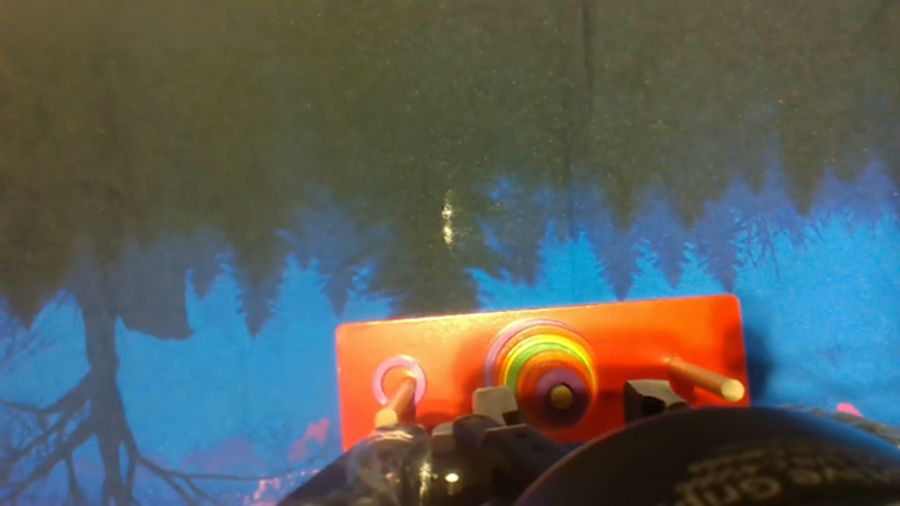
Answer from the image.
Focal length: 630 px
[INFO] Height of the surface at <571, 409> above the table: 6.5 cm
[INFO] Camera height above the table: 29.3 cm
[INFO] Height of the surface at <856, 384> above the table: 0.0 cm
